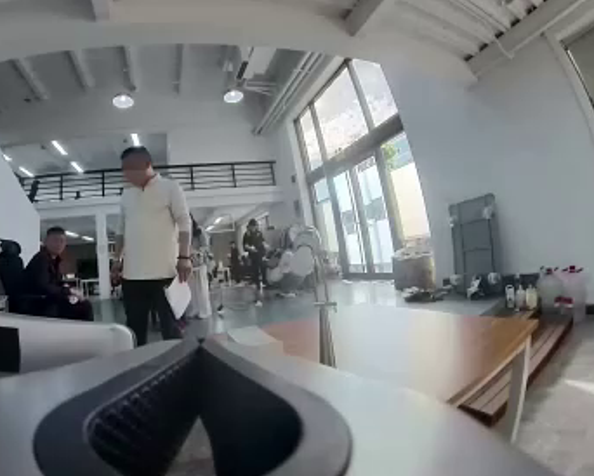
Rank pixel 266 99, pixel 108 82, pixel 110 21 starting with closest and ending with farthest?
pixel 110 21, pixel 108 82, pixel 266 99

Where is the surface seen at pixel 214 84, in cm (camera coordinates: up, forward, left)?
(471.3, 689.5, 227.9)

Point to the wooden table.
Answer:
[442, 357]

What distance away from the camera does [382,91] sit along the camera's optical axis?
4.68 metres

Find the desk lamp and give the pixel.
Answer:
(318, 292)

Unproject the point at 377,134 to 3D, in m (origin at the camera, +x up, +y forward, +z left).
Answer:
(1.921, 4.970, -1.621)

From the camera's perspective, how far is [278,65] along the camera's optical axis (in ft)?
20.20

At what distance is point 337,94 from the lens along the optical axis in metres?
5.78

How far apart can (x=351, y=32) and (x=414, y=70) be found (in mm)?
1004

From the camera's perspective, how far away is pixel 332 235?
6868 mm

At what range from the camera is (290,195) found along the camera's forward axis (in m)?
7.93

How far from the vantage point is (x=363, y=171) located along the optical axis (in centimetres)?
560.0

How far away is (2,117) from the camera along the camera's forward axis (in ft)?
13.12

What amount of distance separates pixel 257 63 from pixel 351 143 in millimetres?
2952

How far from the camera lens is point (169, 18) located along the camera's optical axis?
1238mm

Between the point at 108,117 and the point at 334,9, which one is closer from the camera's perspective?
the point at 334,9

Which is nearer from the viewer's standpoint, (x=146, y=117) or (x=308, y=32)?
(x=308, y=32)

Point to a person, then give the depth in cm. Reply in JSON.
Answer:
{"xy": [151, 233], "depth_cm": 145.8}

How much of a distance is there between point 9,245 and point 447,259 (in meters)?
5.28

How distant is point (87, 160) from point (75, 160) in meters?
0.43
